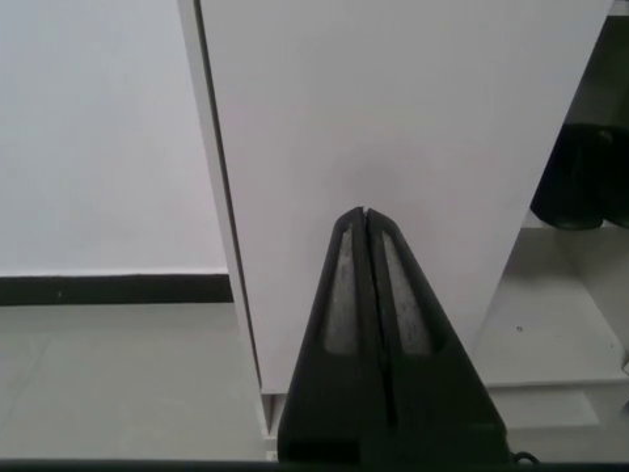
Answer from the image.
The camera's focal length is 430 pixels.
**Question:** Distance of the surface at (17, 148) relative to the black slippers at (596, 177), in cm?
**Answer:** 73.2 cm

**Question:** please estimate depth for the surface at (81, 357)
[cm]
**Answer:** 70.5 cm

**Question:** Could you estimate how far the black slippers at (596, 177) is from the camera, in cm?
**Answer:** 46.5 cm

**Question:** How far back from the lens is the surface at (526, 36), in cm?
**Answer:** 25.0 cm

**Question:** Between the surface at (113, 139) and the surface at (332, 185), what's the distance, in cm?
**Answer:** 40.9 cm

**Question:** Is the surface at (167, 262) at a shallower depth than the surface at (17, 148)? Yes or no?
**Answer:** no

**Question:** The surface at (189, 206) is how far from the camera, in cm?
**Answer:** 65.8 cm

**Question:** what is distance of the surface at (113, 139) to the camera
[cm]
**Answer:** 58.8 cm

